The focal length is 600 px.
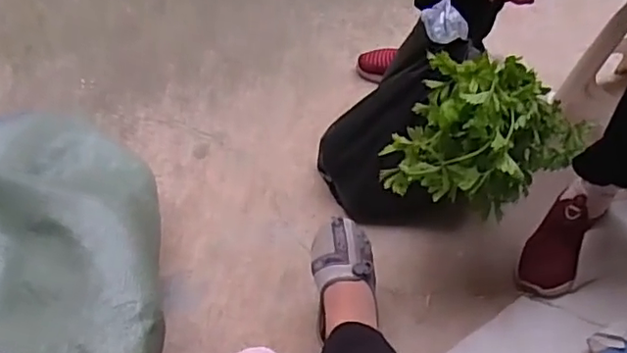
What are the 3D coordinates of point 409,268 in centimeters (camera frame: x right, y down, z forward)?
(15.0, 14.4, 94.3)

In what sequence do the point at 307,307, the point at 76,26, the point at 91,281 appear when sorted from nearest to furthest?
the point at 91,281, the point at 307,307, the point at 76,26

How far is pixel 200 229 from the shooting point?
0.953 metres

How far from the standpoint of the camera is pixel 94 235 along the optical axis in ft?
2.301

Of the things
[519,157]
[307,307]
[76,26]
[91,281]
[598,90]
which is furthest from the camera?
[76,26]

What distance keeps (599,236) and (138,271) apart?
69.3cm

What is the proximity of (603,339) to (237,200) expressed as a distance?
0.584 m

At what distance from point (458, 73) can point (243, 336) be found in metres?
0.459

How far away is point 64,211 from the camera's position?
2.363ft

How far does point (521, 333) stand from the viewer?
85.6 cm

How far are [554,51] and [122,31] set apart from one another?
1001 millimetres

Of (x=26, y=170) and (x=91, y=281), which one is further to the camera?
(x=26, y=170)

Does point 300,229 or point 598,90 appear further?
point 598,90

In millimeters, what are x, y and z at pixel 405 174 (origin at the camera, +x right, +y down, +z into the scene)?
(121, -3, 793)

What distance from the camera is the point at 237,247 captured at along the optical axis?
0.933 metres

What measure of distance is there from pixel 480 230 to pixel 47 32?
0.964 metres

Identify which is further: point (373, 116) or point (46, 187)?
point (373, 116)

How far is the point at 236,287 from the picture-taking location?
2.903 ft

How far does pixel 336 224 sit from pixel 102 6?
88.9 cm

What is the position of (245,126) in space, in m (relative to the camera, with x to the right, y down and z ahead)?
(-0.127, -0.092, 1.116)

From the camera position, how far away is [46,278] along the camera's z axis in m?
0.686

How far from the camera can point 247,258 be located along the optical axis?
0.920 meters

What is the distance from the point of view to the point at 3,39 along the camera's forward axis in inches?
48.27
